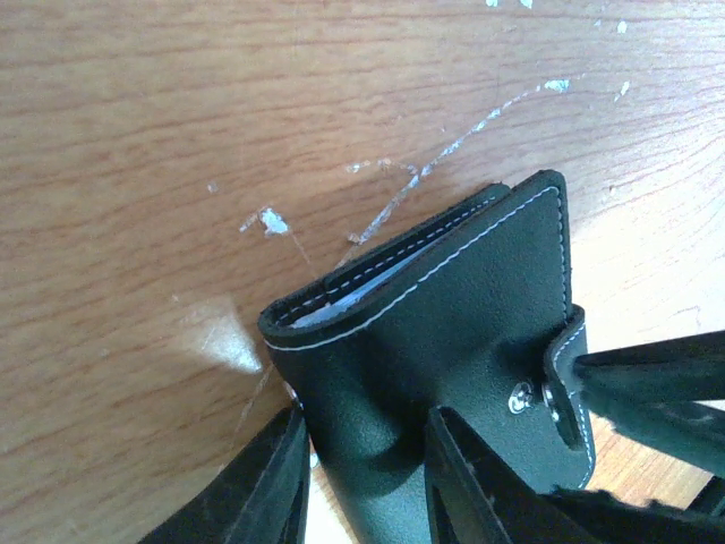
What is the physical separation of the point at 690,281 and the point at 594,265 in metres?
0.086

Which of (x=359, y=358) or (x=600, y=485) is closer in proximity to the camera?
(x=359, y=358)

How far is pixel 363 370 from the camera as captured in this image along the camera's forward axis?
78 millimetres

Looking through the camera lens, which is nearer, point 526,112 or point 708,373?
point 708,373

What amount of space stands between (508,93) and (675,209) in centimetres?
11.3

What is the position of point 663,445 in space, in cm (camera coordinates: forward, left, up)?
(9.9, -6.9, -3.9)

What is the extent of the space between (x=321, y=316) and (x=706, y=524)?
0.065 meters

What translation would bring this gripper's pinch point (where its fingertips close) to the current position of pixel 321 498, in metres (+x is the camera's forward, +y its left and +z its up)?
(0.011, 0.010, -0.019)

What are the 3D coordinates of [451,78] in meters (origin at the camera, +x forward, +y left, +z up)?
(0.101, -0.021, 0.044)

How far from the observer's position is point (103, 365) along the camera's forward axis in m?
0.073

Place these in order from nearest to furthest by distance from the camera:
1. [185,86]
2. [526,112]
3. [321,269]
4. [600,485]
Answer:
1. [185,86]
2. [321,269]
3. [526,112]
4. [600,485]

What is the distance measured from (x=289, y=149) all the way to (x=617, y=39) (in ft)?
0.372

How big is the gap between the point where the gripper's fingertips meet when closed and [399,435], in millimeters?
10

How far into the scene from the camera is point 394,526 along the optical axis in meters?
0.095

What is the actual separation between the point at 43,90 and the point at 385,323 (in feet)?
0.204

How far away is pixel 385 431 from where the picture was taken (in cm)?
8.5

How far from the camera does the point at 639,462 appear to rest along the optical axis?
214 millimetres

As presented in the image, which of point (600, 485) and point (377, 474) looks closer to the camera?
point (377, 474)

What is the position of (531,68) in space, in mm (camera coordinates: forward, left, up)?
(114, -45, 53)

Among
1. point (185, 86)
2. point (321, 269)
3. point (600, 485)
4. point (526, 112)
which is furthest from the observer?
point (600, 485)

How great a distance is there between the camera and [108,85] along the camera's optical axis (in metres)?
0.066

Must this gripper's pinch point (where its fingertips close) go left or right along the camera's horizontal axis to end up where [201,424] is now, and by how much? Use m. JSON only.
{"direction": "left", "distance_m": 0.032}

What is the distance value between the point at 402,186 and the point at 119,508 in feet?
0.276

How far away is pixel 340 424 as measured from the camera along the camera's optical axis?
3.20 inches

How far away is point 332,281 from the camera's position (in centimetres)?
8.9

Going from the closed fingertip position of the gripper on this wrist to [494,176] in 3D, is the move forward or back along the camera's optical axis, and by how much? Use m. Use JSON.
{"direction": "forward", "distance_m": 0.020}

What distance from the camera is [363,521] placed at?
94 millimetres
